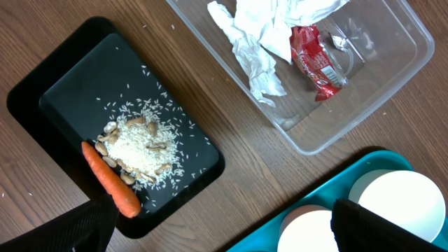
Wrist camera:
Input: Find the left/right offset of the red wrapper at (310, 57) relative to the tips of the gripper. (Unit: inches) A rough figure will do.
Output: Just about 5 in to the right.
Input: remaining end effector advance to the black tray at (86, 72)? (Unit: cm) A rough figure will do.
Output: I'd say 26 cm.
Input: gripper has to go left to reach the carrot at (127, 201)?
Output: Yep.
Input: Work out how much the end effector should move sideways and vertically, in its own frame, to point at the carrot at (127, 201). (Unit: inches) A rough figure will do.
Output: Go 6 in to the left and 7 in down.
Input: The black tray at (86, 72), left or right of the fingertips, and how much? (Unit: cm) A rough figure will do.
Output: Looks like 20 cm to the left.
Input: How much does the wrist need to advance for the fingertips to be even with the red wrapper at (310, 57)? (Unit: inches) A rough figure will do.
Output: Close to 10 in.
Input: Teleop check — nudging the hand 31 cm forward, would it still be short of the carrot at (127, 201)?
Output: Nope.
